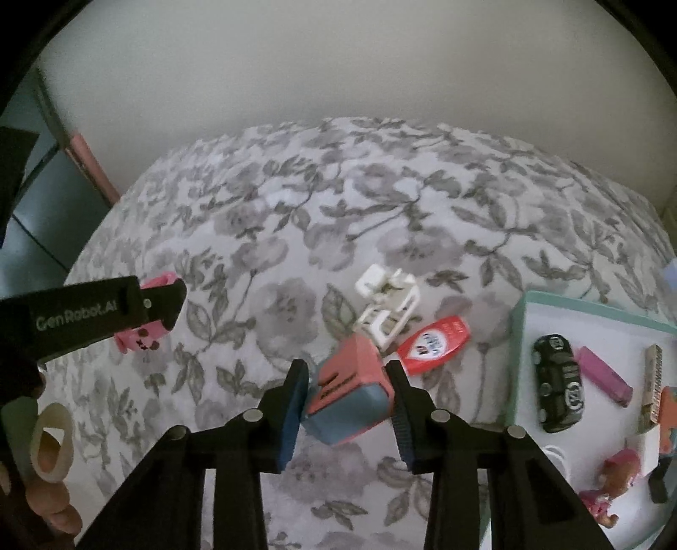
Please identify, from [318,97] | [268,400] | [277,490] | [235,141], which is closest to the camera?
[268,400]

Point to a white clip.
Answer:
[387,303]

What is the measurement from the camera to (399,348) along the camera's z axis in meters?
0.171

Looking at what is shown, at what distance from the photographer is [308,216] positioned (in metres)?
0.270

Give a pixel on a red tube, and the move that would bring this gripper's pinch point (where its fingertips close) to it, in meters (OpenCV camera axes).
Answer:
[434,345], offset (0.059, -0.005, 0.034)

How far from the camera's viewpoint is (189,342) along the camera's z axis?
0.721ft

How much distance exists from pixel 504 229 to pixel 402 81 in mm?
327

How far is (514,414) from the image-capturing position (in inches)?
4.70

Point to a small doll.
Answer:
[609,482]

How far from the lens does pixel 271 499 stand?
5.60 inches

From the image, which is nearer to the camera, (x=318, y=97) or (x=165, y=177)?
(x=318, y=97)

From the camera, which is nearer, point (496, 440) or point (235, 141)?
point (496, 440)

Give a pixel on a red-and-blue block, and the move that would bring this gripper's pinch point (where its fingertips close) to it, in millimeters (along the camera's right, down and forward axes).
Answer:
[353, 391], offset (2, -5, -45)

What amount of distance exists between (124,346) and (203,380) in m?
0.089

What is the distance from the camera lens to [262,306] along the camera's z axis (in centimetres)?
22.4

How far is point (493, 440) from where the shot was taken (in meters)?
0.061

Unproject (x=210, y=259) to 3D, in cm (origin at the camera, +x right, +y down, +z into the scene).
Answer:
(-15.1, -4.4, 26.8)

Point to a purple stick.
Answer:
(603, 375)

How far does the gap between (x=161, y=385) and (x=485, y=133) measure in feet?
1.820

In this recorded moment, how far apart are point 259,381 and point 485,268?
0.212 metres

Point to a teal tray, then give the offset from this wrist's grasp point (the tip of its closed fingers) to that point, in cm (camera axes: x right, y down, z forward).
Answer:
[515,365], offset (11.6, 0.9, 1.5)

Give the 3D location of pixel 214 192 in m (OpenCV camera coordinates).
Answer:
(-0.199, -0.164, 0.345)

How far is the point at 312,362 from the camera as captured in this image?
19.2 cm
